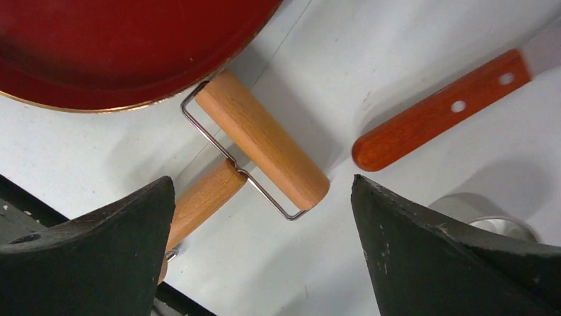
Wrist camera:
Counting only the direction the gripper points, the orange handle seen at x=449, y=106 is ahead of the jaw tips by 5.6 centimeters.
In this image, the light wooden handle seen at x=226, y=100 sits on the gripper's left.
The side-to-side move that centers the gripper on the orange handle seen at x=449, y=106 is 11.5 centimeters right.
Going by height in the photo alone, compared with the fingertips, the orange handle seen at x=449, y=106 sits higher.
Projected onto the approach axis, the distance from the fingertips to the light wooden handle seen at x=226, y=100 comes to 5.7 centimeters.
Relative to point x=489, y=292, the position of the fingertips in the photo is higher.
